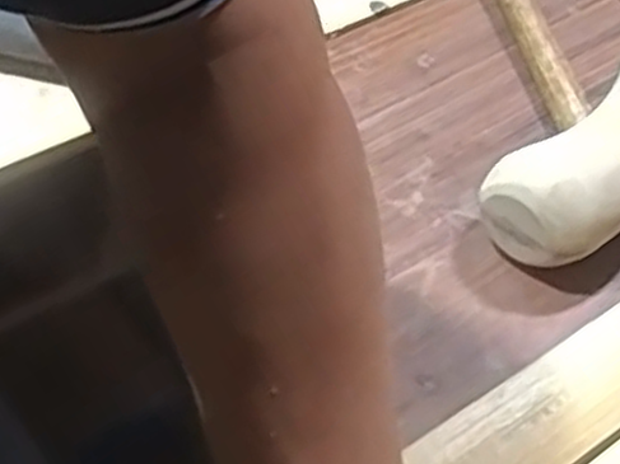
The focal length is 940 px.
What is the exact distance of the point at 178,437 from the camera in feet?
3.959

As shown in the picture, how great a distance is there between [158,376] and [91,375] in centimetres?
8.5

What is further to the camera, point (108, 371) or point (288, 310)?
point (108, 371)

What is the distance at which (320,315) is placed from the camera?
33.7 cm

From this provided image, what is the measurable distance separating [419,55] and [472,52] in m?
0.043

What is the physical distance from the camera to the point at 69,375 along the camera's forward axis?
1.243m

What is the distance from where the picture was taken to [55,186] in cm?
99.5

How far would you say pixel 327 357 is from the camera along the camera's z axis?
1.121 ft

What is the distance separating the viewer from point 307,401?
34.4cm

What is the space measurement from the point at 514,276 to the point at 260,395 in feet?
0.925

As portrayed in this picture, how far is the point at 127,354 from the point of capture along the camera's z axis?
1.233m

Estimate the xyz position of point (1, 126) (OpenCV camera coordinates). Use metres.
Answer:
(-0.213, -0.075, 0.691)

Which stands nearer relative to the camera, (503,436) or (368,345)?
(368,345)

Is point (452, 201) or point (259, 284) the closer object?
point (259, 284)

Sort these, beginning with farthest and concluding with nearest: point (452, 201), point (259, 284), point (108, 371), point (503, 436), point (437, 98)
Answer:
point (108, 371) > point (437, 98) > point (452, 201) > point (503, 436) > point (259, 284)

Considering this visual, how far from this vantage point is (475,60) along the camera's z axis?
2.321 ft

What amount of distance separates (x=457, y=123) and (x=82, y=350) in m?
0.737

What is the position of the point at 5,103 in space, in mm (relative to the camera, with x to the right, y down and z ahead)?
(-209, -91, 683)

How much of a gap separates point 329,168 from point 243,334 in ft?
0.211

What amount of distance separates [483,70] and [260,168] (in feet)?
1.405

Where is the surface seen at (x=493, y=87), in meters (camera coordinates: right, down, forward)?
(0.136, -0.107, 0.688)

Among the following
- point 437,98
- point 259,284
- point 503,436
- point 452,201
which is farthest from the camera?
point 437,98

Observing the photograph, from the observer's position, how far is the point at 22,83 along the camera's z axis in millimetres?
677
